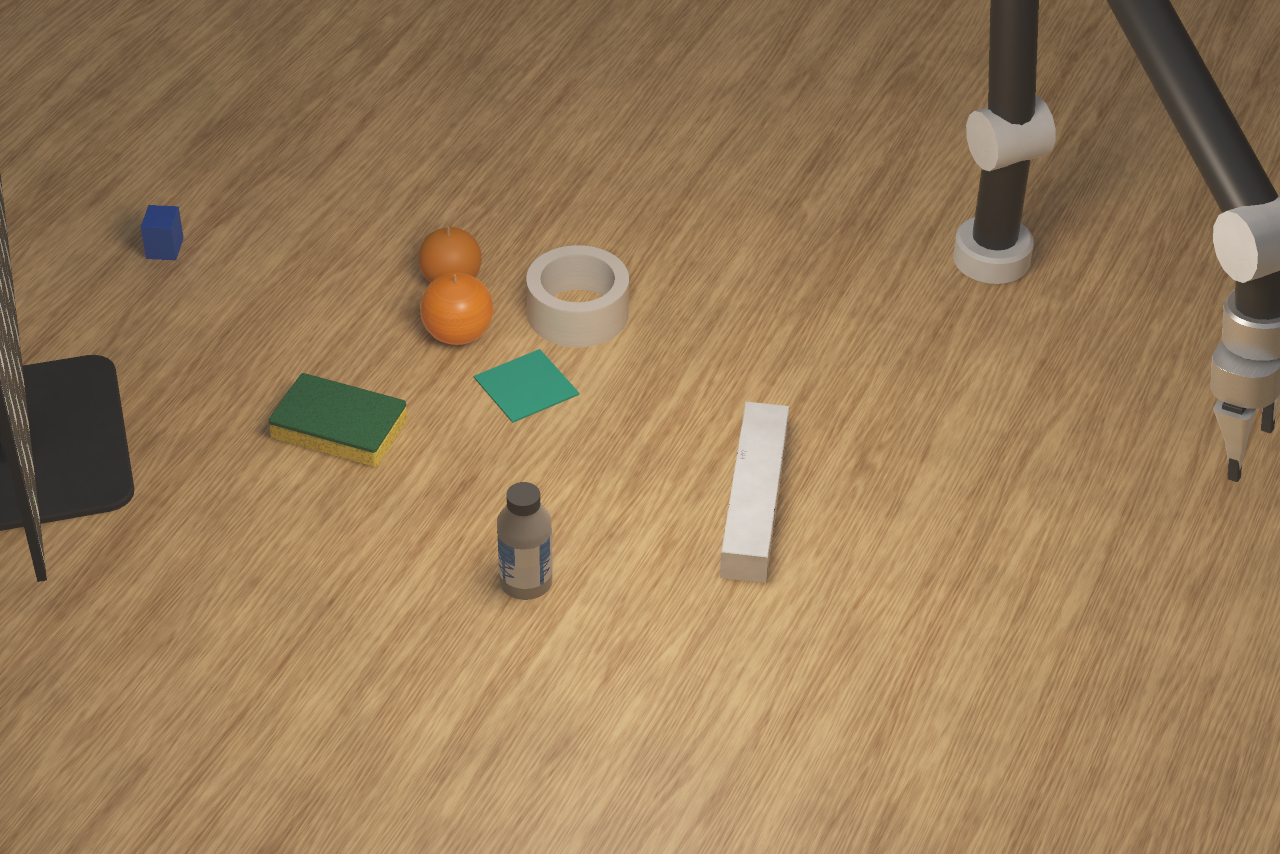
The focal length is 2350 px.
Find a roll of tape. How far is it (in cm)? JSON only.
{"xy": [577, 315], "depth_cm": 236.0}
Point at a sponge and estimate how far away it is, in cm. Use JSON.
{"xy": [338, 419], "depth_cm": 227.1}
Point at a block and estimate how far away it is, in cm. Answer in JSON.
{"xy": [162, 232], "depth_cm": 245.4}
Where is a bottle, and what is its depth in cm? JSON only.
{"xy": [524, 543], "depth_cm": 208.8}
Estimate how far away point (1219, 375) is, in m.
2.037
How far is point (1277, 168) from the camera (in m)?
2.619
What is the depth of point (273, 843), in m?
1.941
